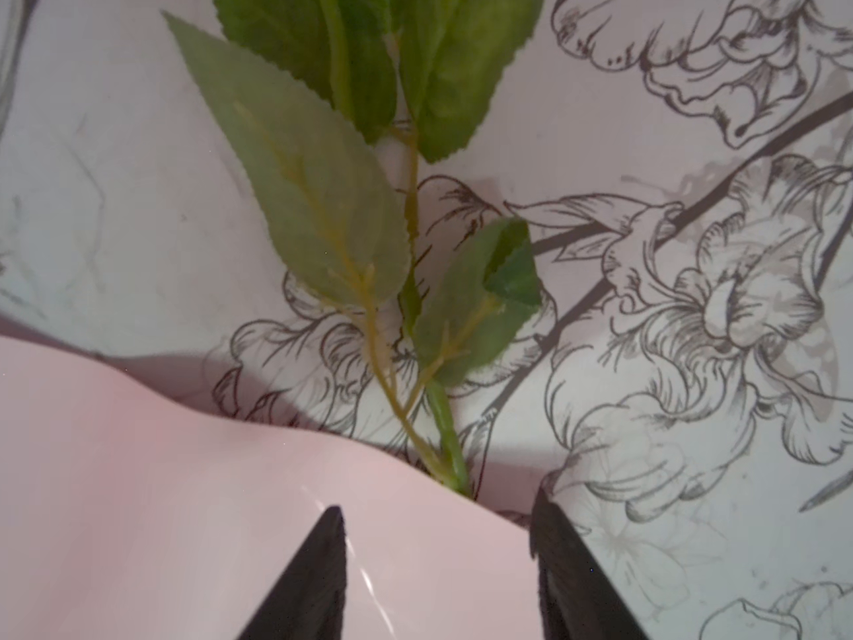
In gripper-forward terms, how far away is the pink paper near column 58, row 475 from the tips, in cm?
Roughly 2.1 cm

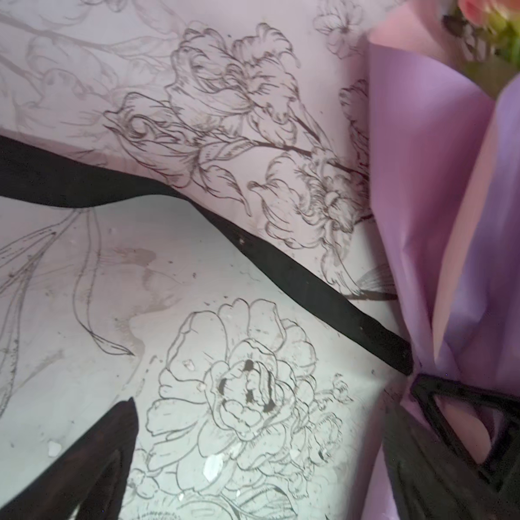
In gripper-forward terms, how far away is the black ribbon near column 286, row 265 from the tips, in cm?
Roughly 11.1 cm

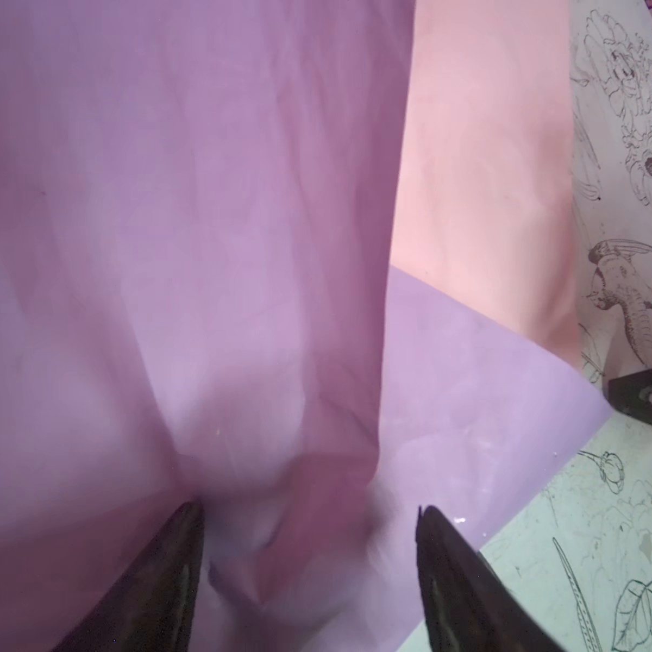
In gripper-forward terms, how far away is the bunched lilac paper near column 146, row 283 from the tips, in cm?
Roughly 3.4 cm

